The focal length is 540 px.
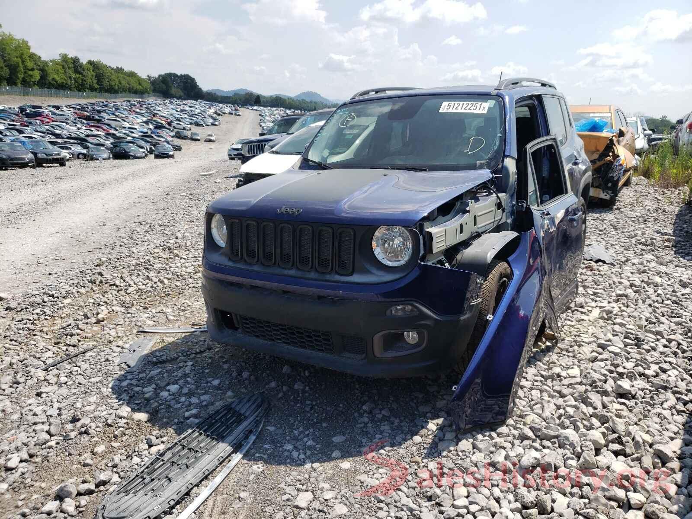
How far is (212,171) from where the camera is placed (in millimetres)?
19422

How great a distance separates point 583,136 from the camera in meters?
10.0

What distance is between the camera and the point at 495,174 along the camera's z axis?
4.03m

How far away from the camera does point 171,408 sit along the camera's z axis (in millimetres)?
3715

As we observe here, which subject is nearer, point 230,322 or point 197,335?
point 230,322

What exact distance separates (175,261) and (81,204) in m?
6.64

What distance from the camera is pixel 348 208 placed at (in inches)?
132

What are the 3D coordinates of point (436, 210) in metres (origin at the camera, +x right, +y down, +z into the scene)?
(0.56, -0.30, 3.31)

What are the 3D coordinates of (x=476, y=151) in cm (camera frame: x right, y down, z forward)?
(102, -85, 423)

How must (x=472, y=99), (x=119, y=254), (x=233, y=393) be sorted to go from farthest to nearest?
(x=119, y=254) → (x=472, y=99) → (x=233, y=393)

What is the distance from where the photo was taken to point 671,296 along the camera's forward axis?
5.57 meters

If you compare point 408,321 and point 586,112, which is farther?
point 586,112

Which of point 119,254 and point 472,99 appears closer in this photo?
point 472,99

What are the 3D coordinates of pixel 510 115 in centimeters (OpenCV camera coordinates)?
(134, -117, 438)

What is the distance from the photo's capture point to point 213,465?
3059 mm

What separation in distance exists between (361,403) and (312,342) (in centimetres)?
59

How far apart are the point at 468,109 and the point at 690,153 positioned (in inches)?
440

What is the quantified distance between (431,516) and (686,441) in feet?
5.50

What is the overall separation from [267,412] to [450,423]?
1.22 metres

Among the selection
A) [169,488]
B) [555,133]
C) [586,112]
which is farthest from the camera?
[586,112]

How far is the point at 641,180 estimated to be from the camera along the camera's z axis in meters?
14.1

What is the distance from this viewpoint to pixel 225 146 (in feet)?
165

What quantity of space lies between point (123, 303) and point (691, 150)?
13317mm
